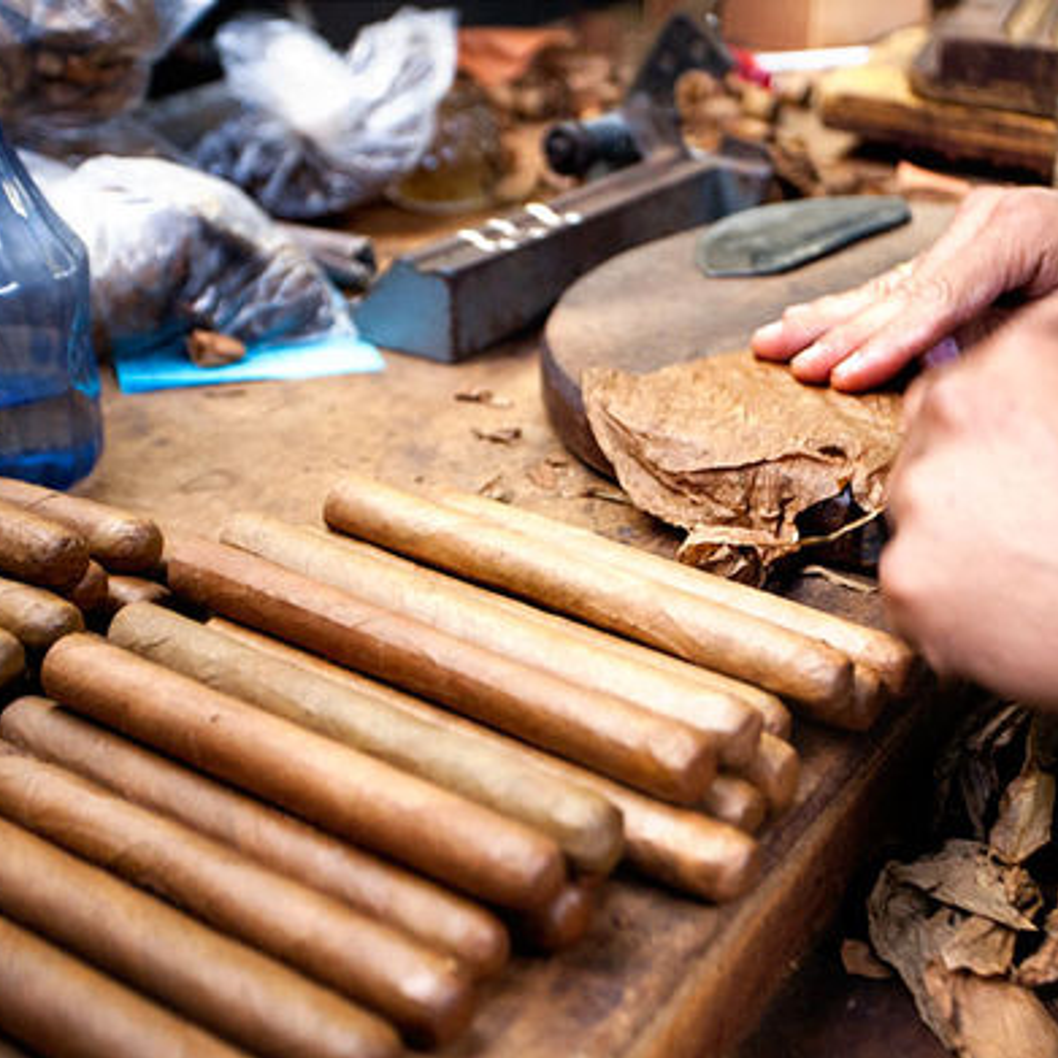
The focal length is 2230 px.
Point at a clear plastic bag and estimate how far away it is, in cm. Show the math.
Pixel: (185, 255)
Opposite edges: (31, 169), (350, 334)
Apparent span = sqrt((350 - 31)^2 + (334 - 169)^2) = 359 px
True span: about 13.6 cm
Depth = focal length * true span / apparent span = 2230 * 13.6 / 359 = 84.5 cm
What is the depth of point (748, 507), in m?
0.694
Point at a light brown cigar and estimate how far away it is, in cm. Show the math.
Pixel: (645, 821)
Opposite edges: (212, 621), (753, 880)
Apparent span = sqrt((753 - 212)^2 + (880 - 621)^2) = 600 px
True span: about 15.1 cm
Depth = focal length * true span / apparent span = 2230 * 15.1 / 600 = 56.1 cm
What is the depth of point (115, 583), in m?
0.647
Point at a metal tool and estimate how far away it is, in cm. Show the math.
Pixel: (572, 223)
Opposite edges: (377, 342), (729, 66)
Apparent span = sqrt((729 - 377)^2 + (342 - 66)^2) = 447 px
True span: about 18.1 cm
Depth = focal length * true span / apparent span = 2230 * 18.1 / 447 = 90.3 cm
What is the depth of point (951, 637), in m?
0.579
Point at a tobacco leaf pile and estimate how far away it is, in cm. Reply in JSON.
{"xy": [1051, 888], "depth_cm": 64.4}
